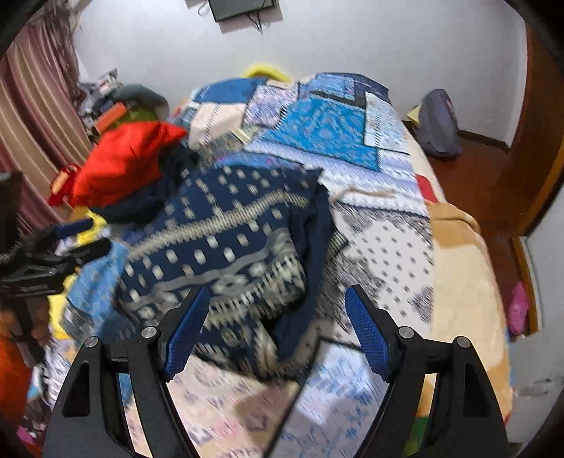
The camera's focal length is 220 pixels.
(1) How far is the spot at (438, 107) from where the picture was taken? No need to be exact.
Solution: 36 inches
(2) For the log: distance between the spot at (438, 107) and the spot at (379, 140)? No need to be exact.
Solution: 42 inches
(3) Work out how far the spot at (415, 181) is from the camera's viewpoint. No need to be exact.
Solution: 13 inches
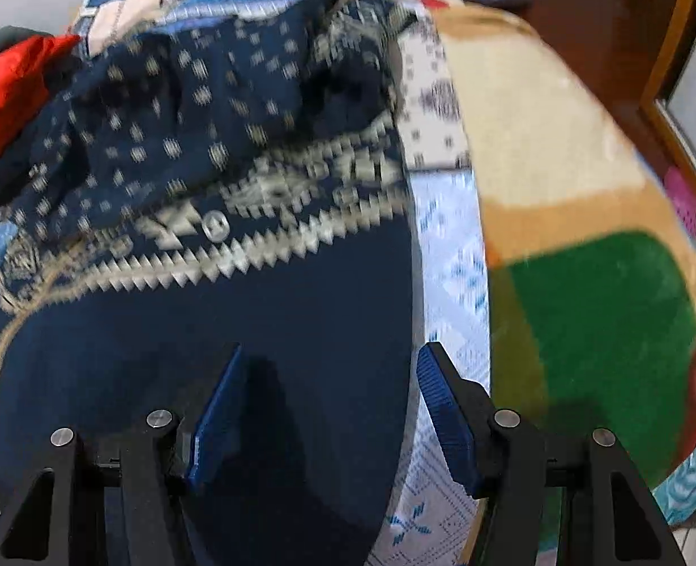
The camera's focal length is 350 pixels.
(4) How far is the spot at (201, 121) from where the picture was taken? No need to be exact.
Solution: 8 inches
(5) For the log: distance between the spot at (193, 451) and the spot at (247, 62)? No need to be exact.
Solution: 10 inches
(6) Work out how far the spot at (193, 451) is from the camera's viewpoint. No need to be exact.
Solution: 3 inches
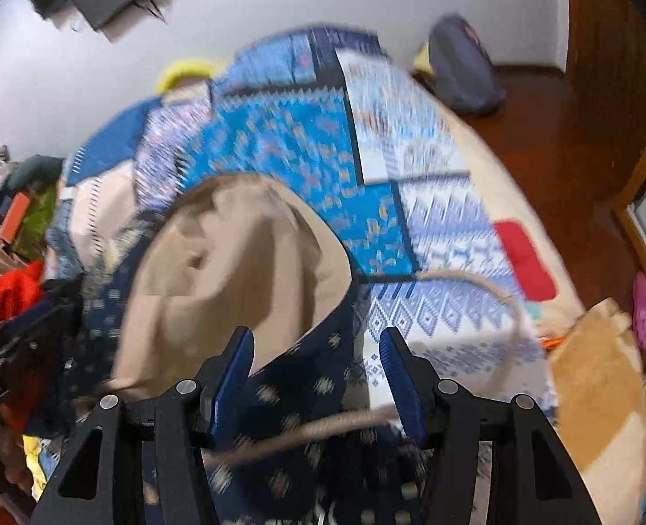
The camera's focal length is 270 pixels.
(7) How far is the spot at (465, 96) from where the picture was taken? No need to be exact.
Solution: 33 inches
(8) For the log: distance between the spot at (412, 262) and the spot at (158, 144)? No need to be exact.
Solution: 18 inches
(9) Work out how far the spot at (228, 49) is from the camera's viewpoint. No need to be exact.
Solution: 34 inches
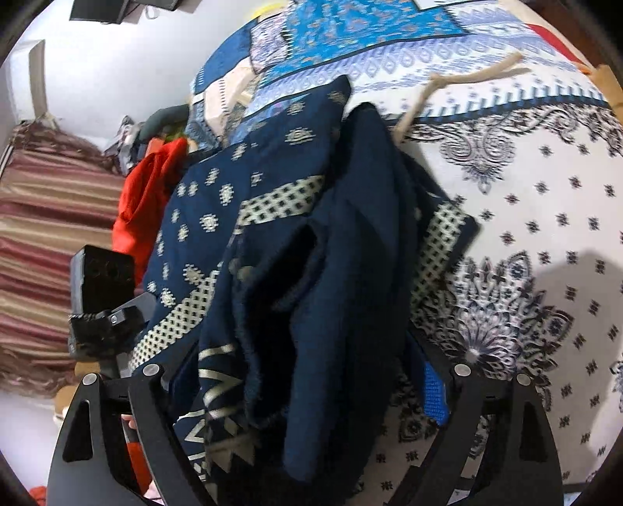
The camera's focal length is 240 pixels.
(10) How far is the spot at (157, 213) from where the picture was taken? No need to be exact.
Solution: 13 inches
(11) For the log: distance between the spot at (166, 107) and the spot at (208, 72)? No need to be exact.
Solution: 53 inches
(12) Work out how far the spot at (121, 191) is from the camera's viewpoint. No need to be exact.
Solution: 57 inches
